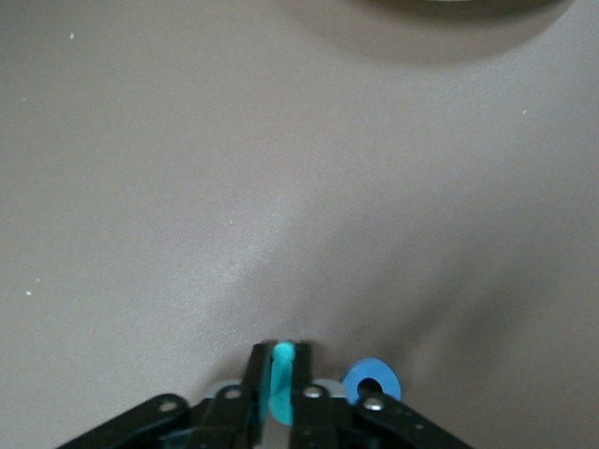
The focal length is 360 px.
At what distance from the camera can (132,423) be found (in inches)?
3.99

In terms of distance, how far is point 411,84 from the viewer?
0.603 feet

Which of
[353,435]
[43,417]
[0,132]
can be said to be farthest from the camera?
[0,132]

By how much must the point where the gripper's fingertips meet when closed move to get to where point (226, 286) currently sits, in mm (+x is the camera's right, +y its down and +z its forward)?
(-25, -35, 4)

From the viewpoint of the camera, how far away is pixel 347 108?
0.18m

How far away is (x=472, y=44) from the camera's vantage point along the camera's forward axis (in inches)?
7.37

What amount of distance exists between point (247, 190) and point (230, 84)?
0.187 ft

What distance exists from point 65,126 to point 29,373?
120mm

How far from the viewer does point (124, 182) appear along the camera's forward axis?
178mm

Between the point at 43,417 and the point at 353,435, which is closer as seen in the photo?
the point at 353,435

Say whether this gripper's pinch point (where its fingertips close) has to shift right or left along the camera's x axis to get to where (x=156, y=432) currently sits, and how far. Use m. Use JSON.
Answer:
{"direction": "left", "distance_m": 0.030}

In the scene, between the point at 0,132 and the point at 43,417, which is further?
the point at 0,132

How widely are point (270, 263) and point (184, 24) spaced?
136mm

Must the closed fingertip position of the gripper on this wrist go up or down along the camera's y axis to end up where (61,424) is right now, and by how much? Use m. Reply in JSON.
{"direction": "down", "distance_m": 0.025}

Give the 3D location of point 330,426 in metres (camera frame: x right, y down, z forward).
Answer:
(0.007, 0.052, 0.095)

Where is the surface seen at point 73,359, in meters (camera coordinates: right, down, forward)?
(-0.105, 0.060, 0.164)

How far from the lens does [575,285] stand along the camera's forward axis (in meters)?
0.16

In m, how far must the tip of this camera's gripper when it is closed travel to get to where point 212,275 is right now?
0.05

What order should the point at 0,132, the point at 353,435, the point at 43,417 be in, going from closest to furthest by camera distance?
1. the point at 353,435
2. the point at 43,417
3. the point at 0,132

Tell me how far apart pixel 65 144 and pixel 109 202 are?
0.04 metres

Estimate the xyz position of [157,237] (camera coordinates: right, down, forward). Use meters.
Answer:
(-0.069, 0.004, 0.173)

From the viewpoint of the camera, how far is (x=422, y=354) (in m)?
0.16

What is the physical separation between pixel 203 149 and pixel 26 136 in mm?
91

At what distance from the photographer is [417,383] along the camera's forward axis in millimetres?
160

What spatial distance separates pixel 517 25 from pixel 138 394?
0.26 m

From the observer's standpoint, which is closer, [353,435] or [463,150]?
[353,435]

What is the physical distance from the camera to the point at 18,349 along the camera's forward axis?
0.17 metres
